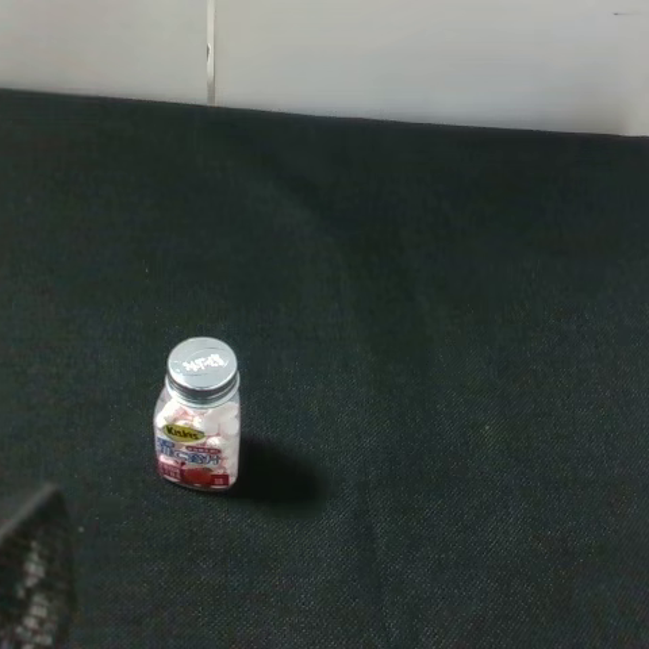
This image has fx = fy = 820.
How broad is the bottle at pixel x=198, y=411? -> 4.0 cm
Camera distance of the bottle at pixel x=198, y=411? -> 37.2 cm
